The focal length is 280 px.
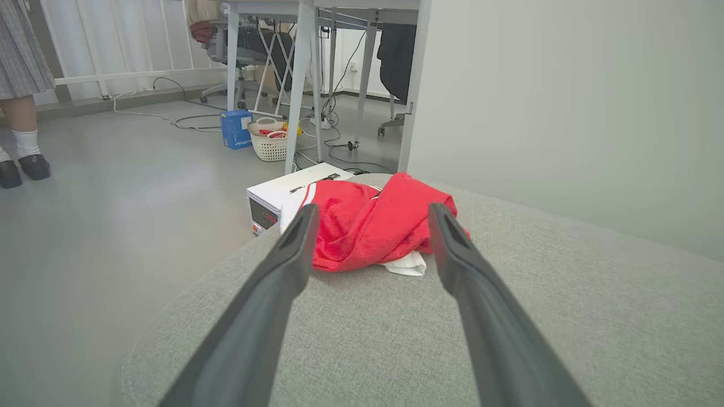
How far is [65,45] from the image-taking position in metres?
1.826

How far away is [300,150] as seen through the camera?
5.368ft

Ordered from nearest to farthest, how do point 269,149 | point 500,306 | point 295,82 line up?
point 500,306 < point 295,82 < point 269,149

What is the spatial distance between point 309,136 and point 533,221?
1.628 meters

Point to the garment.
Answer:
(367, 226)

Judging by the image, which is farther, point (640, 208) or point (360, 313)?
point (640, 208)

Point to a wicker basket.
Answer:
(268,142)

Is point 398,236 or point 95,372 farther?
point 95,372

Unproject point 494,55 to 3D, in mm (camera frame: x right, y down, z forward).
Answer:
(292, -306, 599)

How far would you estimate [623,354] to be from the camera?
22.8cm

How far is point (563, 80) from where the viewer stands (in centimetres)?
55.1

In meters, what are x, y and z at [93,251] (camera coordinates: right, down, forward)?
(-0.882, 0.187, 0.866)

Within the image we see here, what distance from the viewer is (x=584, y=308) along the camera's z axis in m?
0.270

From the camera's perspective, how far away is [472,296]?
71 mm

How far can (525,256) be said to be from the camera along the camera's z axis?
1.106 ft

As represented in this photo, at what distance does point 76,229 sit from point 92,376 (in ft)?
2.234

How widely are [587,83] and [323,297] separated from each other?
0.638 meters

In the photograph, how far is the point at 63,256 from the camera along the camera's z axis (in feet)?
2.749

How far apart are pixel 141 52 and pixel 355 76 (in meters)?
1.986
